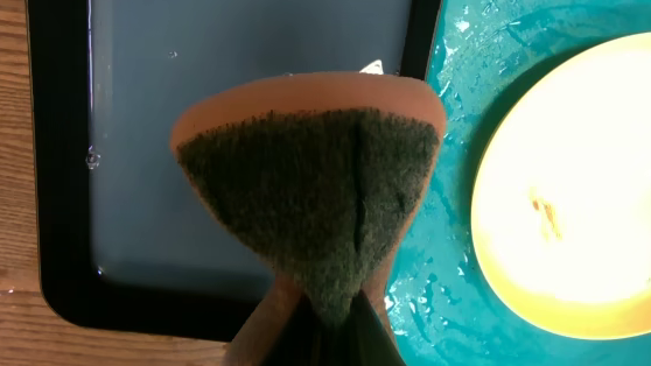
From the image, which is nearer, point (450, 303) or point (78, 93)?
point (78, 93)

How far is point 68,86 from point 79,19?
3.7 centimetres

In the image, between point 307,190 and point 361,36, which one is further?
point 361,36

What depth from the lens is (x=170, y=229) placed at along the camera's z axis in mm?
239

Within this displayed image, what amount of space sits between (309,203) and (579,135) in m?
0.217

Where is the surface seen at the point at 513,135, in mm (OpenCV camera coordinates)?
(113, -28, 223)

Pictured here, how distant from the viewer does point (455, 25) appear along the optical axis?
0.208m

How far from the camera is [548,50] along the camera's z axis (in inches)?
8.31

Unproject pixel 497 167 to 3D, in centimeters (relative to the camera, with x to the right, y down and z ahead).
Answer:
(10.5, -1.0, 22.8)

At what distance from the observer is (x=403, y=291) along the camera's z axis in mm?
254

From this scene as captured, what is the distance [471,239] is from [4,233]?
11.81 inches

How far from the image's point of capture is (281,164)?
7.6cm

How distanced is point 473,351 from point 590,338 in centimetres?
7.9

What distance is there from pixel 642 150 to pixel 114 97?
31.7cm

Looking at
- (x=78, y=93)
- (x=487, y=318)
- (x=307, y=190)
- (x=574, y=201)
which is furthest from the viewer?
(x=487, y=318)

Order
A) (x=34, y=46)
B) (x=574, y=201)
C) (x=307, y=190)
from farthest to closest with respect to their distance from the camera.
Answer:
(x=574, y=201), (x=34, y=46), (x=307, y=190)

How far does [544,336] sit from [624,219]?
0.096 metres

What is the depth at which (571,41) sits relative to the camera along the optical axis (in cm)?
21.0

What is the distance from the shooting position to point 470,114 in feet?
0.726

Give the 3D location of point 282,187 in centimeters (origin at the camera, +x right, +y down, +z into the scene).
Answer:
(-0.9, 0.1, 7.7)

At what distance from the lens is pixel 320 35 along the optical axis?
0.682ft

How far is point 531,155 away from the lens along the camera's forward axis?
8.90 inches

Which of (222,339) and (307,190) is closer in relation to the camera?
(307,190)
